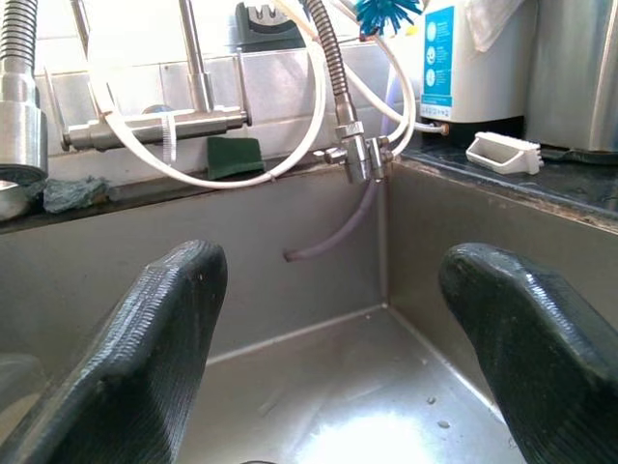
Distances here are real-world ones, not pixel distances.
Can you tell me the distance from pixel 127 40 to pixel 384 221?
344 mm

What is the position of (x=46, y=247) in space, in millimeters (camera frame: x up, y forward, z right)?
(-17, 365, -252)

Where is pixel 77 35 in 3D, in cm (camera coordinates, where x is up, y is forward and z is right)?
(17.8, 35.2, -21.5)

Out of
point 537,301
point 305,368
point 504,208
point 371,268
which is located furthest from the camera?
point 371,268

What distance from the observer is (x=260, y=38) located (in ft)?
1.526

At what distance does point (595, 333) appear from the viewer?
0.199ft

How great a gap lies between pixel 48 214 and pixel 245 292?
8.43 inches

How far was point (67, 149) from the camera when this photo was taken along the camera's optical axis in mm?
363

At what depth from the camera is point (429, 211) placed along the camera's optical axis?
40.2cm

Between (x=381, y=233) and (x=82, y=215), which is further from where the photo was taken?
(x=381, y=233)

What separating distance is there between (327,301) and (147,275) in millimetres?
442

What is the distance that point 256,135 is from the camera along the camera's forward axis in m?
0.461

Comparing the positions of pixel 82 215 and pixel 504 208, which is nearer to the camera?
pixel 504 208

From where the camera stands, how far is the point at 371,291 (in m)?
0.526

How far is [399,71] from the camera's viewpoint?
1.187 feet

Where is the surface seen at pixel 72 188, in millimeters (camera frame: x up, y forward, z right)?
(41, 372, -232)

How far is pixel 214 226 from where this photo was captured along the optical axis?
0.419m

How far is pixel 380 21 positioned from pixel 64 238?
13.80 inches

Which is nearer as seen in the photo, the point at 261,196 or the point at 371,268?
the point at 261,196

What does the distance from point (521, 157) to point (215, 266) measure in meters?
0.309

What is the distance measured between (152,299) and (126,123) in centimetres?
35.8

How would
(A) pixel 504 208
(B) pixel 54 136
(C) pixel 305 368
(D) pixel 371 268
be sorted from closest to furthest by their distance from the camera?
(A) pixel 504 208 → (B) pixel 54 136 → (C) pixel 305 368 → (D) pixel 371 268

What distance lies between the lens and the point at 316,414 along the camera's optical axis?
0.398 m
